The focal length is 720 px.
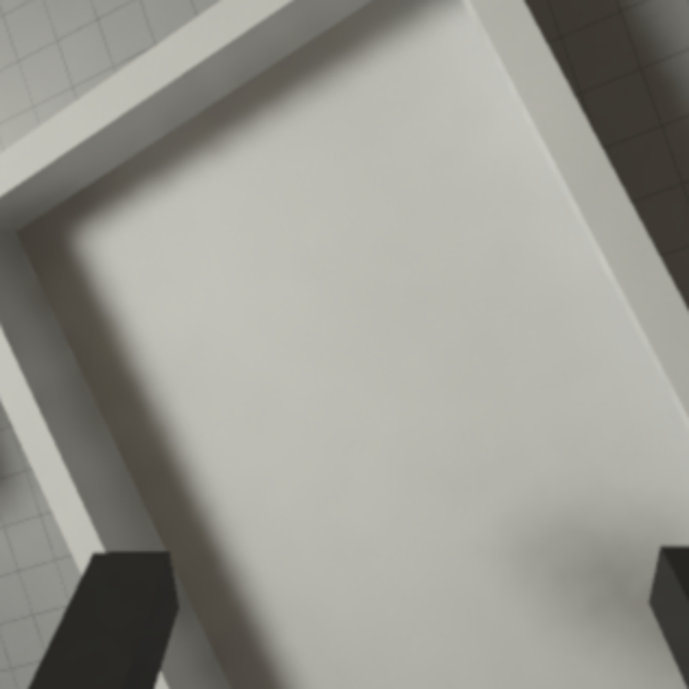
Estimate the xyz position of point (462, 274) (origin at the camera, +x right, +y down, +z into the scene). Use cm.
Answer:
(2.4, -1.4, 14.5)

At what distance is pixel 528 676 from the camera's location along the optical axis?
150 mm

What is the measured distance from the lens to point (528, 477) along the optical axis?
0.478 ft

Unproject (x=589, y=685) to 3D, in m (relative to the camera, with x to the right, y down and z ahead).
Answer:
(0.050, 0.069, 0.146)

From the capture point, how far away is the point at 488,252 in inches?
5.65

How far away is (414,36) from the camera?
0.143 meters

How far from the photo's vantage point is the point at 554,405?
14.3cm

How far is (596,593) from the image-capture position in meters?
0.144

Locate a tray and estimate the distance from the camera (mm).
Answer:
(390,436), 153 mm

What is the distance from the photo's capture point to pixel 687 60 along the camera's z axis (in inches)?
5.20

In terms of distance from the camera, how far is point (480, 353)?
14.6 cm
